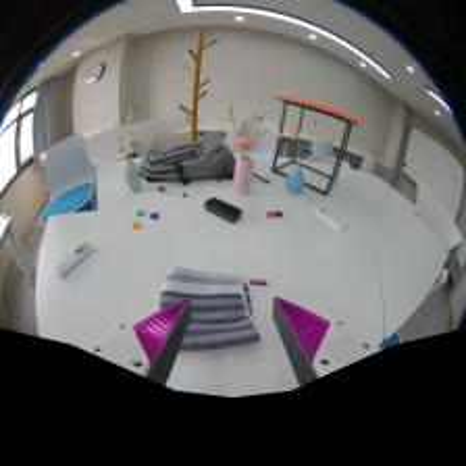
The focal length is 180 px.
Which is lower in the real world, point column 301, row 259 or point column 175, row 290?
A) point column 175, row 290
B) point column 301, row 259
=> B)
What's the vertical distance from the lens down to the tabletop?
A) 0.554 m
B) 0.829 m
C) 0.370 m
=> C)
